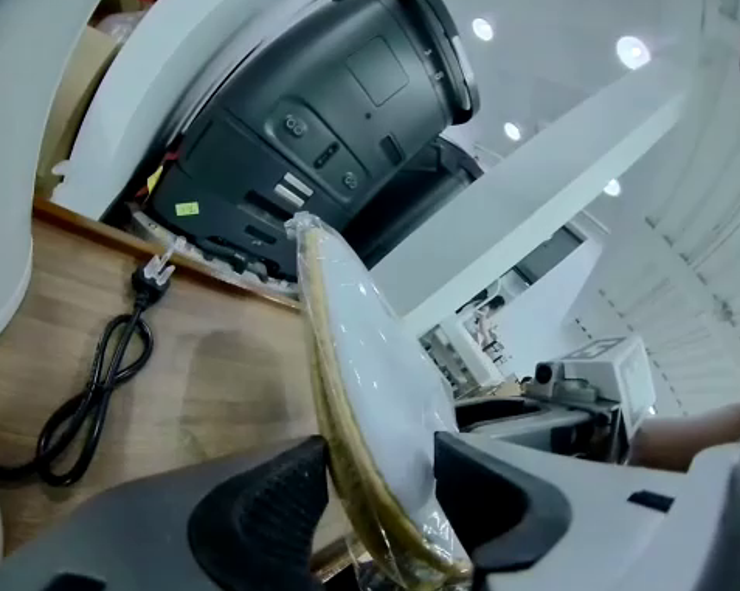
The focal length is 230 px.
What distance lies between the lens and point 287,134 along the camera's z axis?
52.2 centimetres

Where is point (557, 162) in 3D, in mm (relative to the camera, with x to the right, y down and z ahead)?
(585, -449, 579)

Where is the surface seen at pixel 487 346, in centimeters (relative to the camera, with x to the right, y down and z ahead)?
(160.5, 67.1, 289.1)

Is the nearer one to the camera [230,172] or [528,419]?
[528,419]

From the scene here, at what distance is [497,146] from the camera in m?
4.817

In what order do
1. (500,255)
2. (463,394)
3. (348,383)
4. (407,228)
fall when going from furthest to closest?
(407,228), (463,394), (500,255), (348,383)

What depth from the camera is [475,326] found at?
306.1cm

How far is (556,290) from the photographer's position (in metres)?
4.686

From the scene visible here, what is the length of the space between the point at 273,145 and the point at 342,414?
0.654 m

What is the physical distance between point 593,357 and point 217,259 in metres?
0.832

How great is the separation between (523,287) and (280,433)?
21.316 ft

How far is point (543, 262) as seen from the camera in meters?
5.195

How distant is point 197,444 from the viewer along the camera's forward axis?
124 millimetres

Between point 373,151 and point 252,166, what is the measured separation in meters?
0.341

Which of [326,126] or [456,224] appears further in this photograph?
[456,224]

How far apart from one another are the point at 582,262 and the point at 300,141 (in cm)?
664.5

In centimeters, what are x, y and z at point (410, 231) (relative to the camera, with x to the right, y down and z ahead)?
(17.9, -29.0, 104.0)

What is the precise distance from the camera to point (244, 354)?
21.0 centimetres

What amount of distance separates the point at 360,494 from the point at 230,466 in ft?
0.174

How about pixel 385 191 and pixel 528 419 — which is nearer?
pixel 528 419

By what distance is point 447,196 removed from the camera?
1000 millimetres

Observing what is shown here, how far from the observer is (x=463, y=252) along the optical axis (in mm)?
666

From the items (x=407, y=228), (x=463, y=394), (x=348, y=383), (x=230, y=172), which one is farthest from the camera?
(x=407, y=228)
